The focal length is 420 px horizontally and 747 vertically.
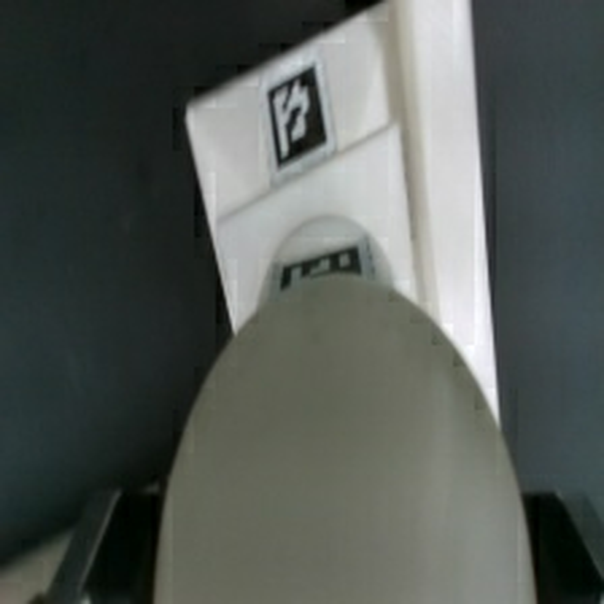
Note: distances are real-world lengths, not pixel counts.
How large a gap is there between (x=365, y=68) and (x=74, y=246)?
0.431 feet

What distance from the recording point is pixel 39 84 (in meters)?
0.172

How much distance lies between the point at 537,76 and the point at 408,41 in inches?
2.74

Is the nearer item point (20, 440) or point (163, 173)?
point (163, 173)

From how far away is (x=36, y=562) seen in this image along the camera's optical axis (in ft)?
0.676

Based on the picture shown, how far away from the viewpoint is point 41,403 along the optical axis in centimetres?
20.1

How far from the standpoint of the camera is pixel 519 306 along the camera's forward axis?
20.6 centimetres

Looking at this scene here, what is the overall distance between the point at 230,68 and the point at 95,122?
0.057 meters

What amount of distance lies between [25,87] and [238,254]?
0.366 feet

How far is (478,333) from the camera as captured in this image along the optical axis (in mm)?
173

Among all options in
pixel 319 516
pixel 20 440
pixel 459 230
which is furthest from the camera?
pixel 20 440

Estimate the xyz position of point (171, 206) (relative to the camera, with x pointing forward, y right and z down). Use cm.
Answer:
(18.6, -5.9, -2.2)

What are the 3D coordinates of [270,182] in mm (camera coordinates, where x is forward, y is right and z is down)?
(163, -14, -25)

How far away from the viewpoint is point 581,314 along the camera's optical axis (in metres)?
0.210

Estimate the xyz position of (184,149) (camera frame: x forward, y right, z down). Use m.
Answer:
(0.181, -0.052, -0.035)

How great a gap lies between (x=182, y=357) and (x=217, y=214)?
4.9 cm

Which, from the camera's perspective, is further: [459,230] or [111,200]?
[111,200]

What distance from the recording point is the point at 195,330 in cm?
19.8

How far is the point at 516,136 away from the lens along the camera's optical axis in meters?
0.189

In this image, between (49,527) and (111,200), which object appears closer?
(111,200)

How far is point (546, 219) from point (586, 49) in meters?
0.044

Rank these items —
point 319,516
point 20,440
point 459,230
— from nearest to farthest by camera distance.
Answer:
1. point 319,516
2. point 459,230
3. point 20,440

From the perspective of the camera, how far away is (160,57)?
0.173 m
